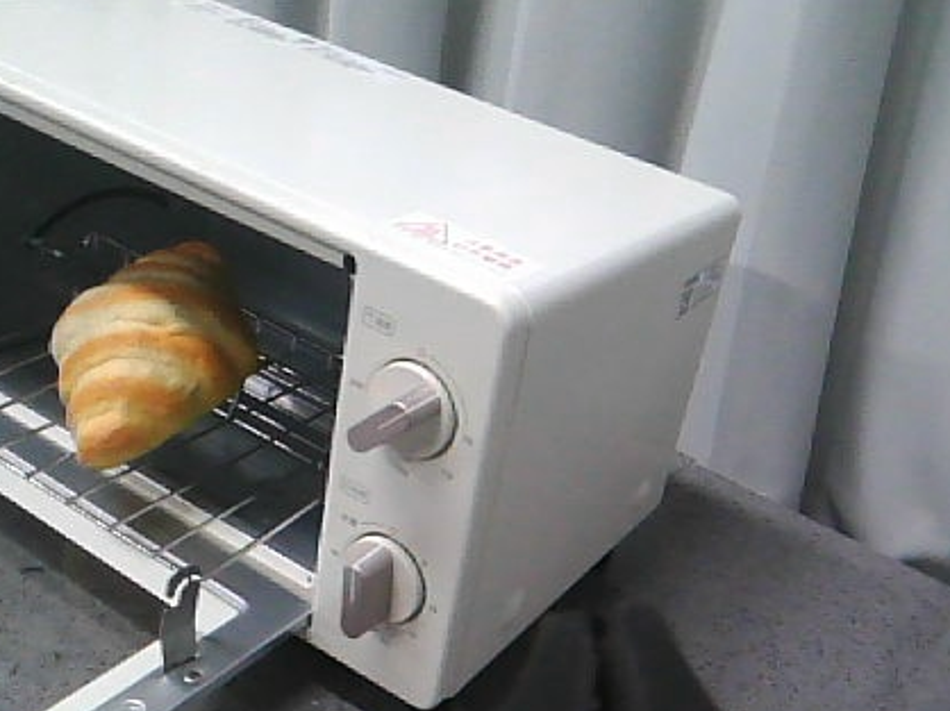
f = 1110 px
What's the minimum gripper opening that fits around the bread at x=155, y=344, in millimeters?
84 mm
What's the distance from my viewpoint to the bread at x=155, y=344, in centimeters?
46.8 cm
